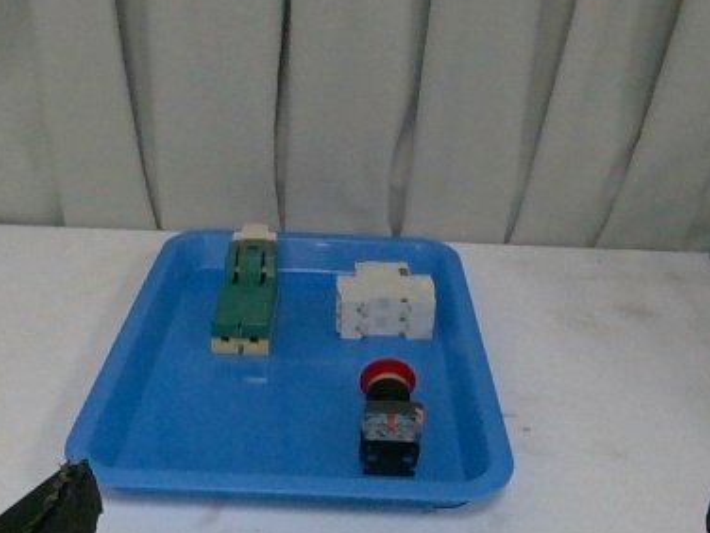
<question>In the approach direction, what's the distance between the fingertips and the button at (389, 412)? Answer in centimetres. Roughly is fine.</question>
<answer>30</answer>
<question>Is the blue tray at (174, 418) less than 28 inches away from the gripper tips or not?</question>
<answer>Yes</answer>
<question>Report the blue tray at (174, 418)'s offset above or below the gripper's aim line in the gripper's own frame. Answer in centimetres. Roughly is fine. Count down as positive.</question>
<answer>25</answer>
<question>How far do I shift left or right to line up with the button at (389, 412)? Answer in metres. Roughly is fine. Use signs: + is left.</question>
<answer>-0.03</answer>
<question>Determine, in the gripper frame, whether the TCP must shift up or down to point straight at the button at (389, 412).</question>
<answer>down</answer>
